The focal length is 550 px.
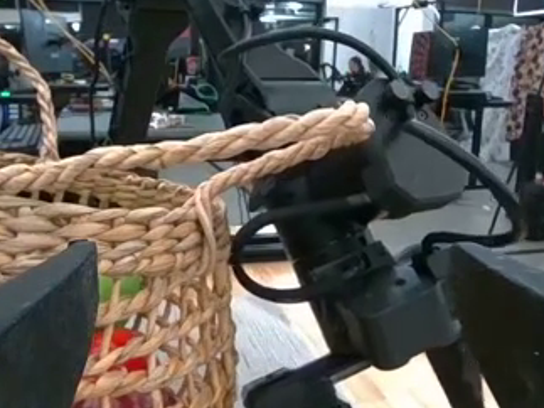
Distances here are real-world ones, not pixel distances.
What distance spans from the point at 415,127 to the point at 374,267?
0.265ft

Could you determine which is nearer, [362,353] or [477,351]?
[477,351]

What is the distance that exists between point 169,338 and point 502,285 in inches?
7.07

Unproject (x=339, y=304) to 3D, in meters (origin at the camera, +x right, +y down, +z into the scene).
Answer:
(0.037, 0.056, 0.315)

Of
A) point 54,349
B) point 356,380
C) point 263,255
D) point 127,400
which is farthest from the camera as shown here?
point 263,255

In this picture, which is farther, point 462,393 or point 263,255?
point 263,255

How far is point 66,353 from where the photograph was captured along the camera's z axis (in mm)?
87

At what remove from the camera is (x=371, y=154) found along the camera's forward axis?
288 mm

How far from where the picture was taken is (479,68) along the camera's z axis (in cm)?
483.0

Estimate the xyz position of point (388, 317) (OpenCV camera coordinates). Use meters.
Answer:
(0.061, 0.059, 0.297)

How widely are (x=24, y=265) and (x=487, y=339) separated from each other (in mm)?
163

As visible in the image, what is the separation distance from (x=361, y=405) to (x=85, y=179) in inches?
13.06

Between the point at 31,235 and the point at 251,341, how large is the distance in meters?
0.386

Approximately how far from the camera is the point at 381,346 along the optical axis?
301 millimetres

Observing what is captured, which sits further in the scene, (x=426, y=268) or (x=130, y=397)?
(x=426, y=268)

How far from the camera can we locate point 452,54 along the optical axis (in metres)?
4.756

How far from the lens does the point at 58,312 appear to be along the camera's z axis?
0.083m

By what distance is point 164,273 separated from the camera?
244 mm

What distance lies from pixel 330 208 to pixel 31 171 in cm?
16.4

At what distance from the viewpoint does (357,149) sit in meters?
0.291

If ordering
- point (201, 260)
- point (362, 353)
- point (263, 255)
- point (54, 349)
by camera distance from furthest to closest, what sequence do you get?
point (263, 255), point (362, 353), point (201, 260), point (54, 349)

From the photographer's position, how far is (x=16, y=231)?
0.648 feet

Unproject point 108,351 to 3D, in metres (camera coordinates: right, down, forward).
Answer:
(-0.068, 0.060, 0.224)
